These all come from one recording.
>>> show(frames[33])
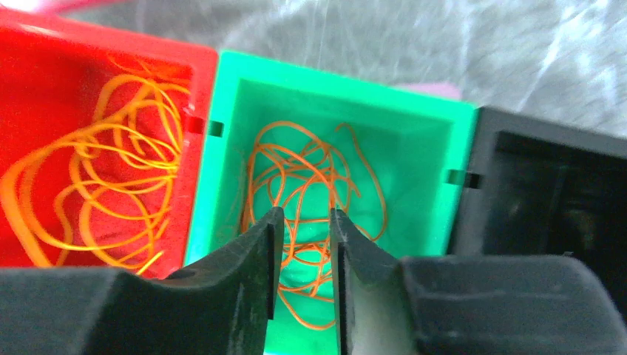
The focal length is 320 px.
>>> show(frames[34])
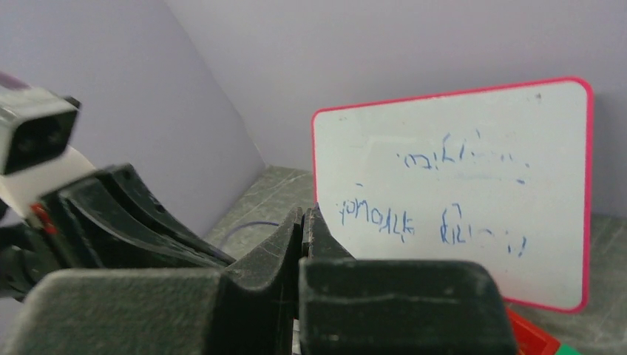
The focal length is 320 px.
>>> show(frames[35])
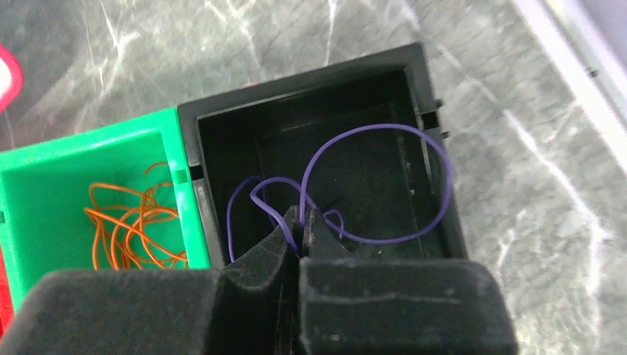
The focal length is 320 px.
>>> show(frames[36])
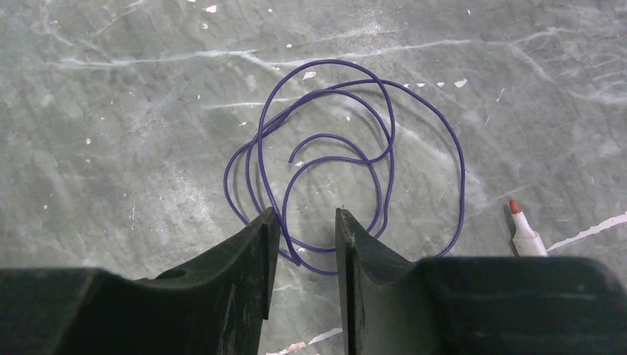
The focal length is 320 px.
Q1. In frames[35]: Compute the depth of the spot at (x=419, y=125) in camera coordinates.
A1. 140mm

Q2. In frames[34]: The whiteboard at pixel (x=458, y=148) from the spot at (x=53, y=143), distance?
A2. 457mm

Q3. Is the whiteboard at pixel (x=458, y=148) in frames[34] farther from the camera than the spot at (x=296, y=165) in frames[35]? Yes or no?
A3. yes

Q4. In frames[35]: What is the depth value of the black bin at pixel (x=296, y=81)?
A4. 149mm

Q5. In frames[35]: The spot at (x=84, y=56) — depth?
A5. 258mm

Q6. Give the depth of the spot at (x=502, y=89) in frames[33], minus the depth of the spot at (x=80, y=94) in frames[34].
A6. -423mm

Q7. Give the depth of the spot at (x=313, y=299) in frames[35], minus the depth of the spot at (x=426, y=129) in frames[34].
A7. -460mm

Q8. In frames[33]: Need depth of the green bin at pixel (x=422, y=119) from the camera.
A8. 155mm

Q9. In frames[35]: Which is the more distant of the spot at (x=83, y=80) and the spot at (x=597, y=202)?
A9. the spot at (x=83, y=80)

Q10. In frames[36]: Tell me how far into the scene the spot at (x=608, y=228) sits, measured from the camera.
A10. 170mm

